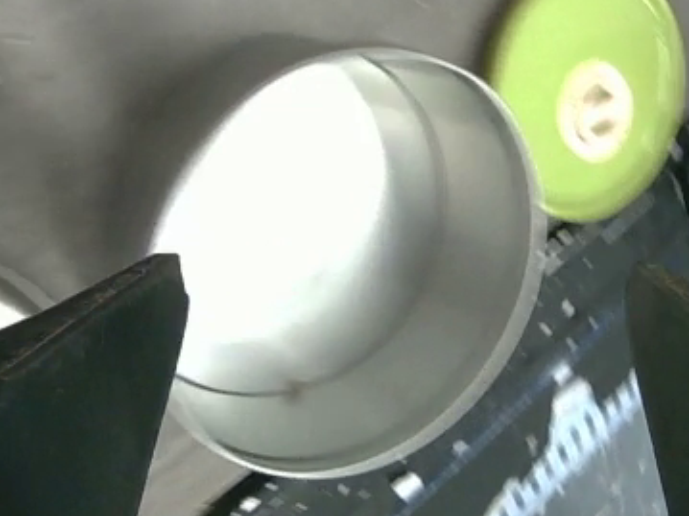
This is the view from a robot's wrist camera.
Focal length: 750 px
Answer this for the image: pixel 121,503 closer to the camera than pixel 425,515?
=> Yes.
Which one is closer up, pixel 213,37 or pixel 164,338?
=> Pixel 164,338.
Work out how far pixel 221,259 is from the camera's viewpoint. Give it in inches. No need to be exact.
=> Approx. 11in.
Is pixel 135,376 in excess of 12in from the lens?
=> No.
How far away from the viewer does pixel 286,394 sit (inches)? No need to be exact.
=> Approx. 11in.
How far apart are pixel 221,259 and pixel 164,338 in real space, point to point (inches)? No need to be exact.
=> Approx. 5in.
